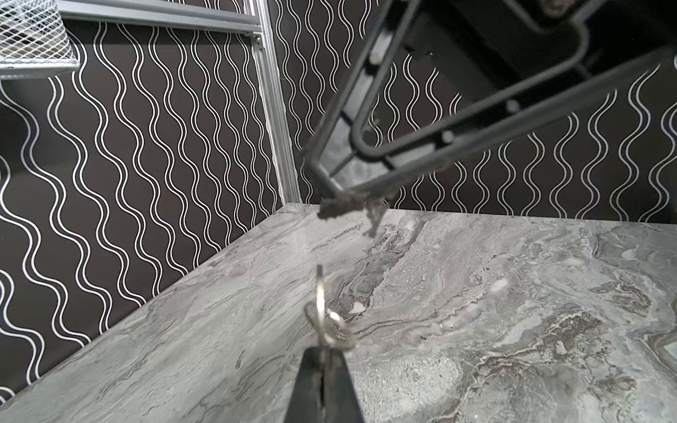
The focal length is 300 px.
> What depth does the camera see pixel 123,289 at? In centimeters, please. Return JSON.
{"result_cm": 46.1}
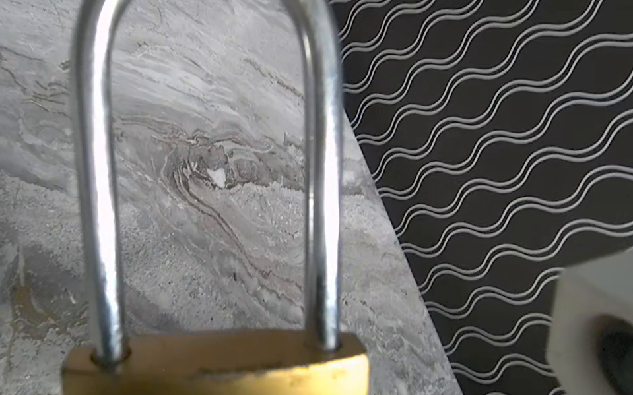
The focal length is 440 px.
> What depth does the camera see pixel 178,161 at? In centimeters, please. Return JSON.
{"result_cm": 35.3}
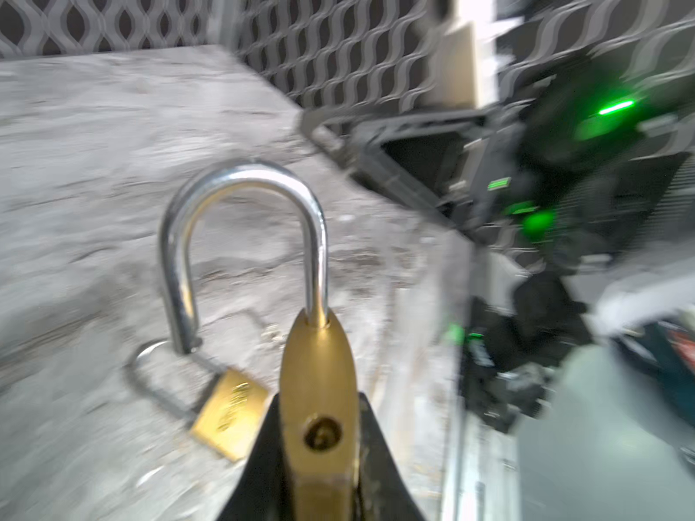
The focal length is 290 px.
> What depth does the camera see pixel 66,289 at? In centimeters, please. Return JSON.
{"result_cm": 23.9}
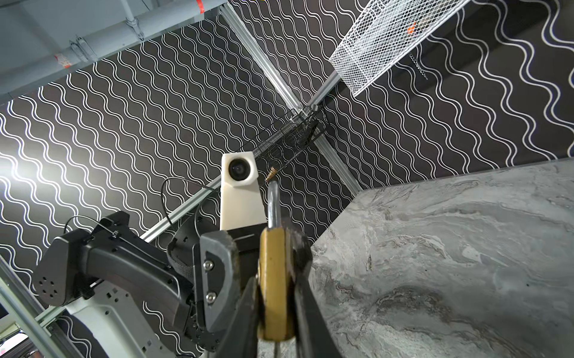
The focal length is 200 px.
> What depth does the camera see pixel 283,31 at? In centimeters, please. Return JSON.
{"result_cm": 73.3}
